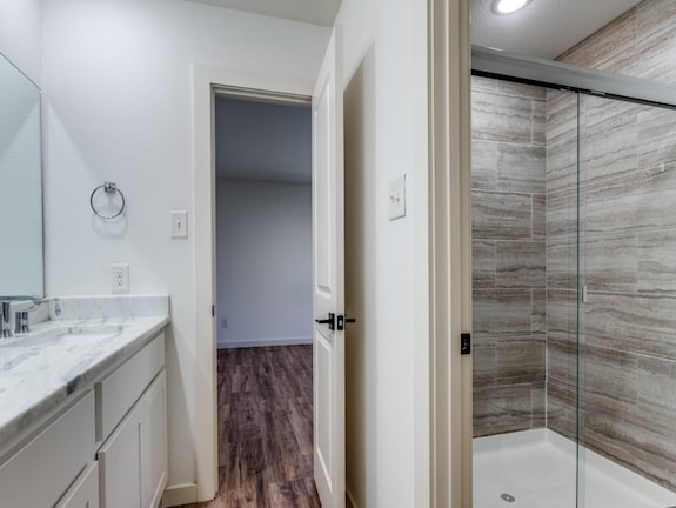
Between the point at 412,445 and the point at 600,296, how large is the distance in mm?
1599

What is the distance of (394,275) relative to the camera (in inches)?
43.9

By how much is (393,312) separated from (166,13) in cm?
177

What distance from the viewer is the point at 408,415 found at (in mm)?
1008

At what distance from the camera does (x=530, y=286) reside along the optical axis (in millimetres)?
2166

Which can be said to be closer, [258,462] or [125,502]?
[125,502]

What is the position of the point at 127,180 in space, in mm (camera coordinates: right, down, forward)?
(-991, -344, 1603)

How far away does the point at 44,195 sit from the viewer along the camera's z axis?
1517 millimetres

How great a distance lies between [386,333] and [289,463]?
48.8 inches

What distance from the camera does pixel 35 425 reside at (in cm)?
60

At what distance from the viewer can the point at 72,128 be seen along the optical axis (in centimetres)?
155

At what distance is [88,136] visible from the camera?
1567 millimetres

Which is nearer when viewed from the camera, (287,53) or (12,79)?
(12,79)

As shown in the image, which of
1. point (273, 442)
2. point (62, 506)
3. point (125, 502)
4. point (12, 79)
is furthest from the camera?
point (273, 442)

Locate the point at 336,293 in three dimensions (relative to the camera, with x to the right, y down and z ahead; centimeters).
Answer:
(-1, 15, 129)

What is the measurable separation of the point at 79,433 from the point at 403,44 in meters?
1.34

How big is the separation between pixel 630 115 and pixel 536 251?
82 centimetres

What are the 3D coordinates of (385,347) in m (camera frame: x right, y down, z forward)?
(0.16, 0.32, 1.18)

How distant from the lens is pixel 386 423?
1169 millimetres

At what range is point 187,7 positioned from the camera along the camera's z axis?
169cm

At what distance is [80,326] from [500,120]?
2.45 m

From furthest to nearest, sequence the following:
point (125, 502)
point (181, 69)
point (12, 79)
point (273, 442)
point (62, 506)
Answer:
point (273, 442), point (181, 69), point (12, 79), point (125, 502), point (62, 506)

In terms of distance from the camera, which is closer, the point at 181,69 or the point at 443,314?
the point at 443,314
